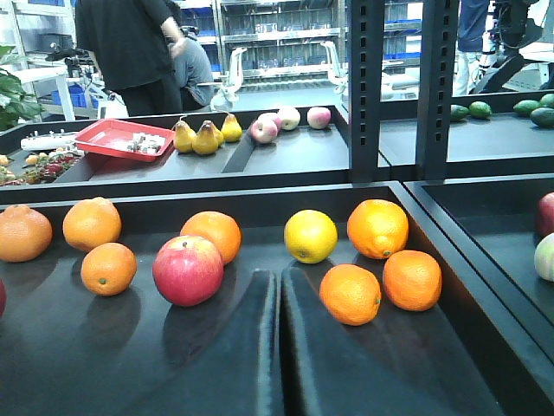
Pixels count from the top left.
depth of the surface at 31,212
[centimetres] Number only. 75.6
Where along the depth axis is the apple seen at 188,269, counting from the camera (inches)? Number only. 21.9
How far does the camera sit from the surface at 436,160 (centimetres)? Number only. 80.0
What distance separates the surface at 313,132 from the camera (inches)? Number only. 58.4
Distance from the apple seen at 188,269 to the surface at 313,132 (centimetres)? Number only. 101.1
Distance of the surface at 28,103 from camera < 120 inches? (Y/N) Y.
